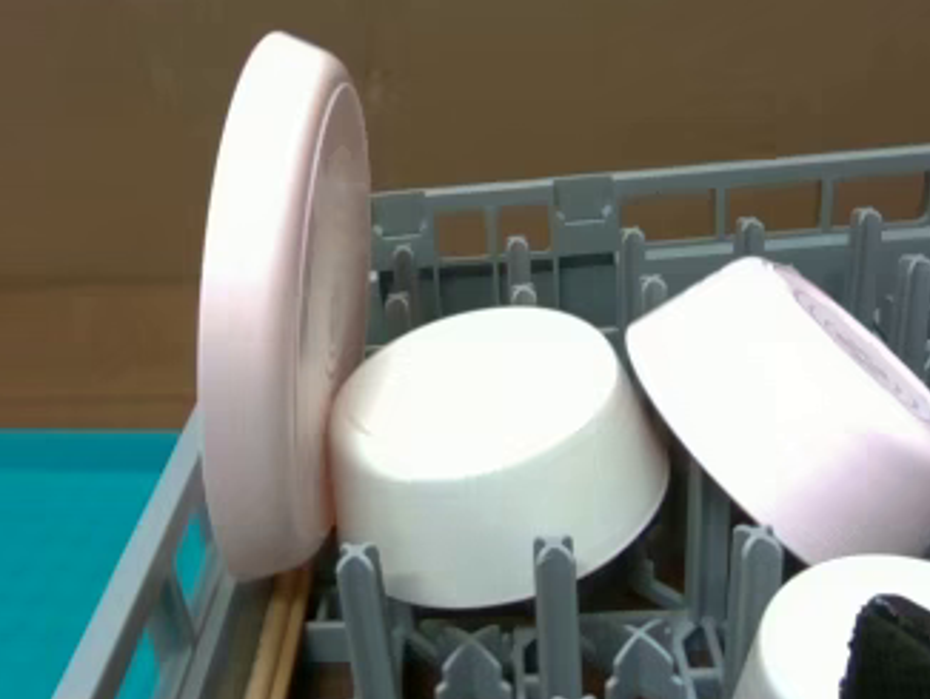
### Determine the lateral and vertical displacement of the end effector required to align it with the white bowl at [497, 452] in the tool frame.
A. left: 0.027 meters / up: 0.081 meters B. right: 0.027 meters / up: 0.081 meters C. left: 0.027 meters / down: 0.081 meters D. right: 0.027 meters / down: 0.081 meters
D

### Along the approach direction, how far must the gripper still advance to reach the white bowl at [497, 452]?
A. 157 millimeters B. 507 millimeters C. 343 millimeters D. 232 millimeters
A

